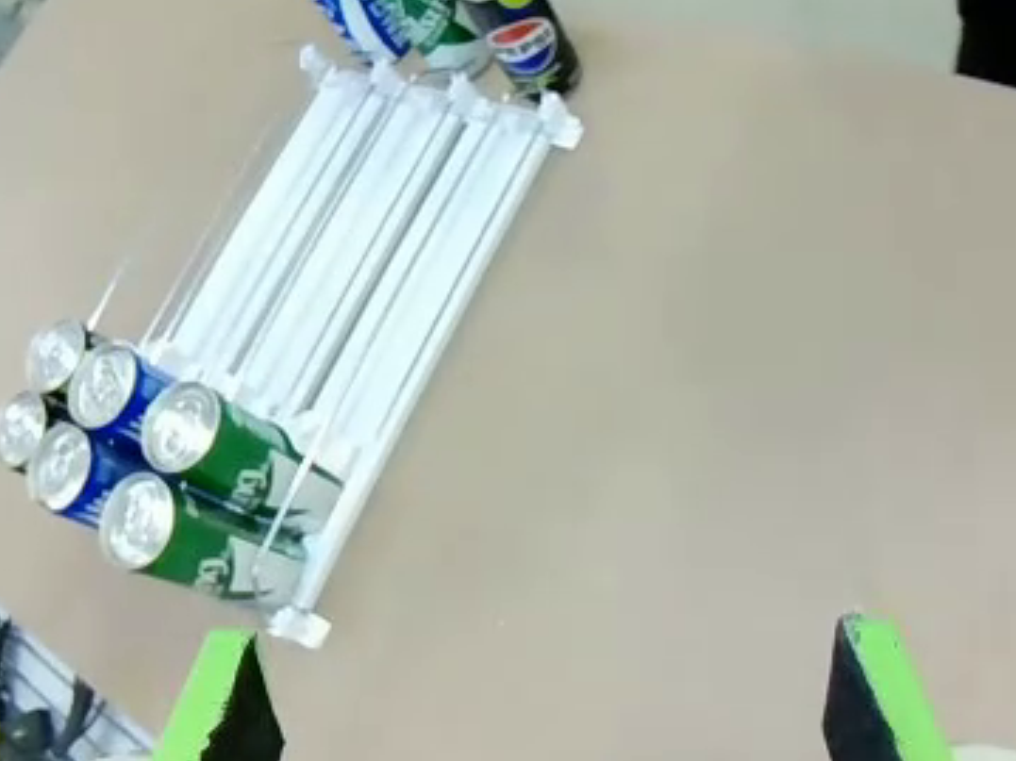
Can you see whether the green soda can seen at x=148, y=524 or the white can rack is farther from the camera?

white can rack

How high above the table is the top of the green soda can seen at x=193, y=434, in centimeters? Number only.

14.4

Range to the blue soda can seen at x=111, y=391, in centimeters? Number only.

54.0

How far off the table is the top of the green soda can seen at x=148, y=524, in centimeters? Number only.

14.4

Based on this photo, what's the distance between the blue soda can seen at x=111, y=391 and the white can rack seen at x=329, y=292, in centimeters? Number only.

18.7

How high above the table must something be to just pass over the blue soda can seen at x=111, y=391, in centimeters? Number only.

14.5

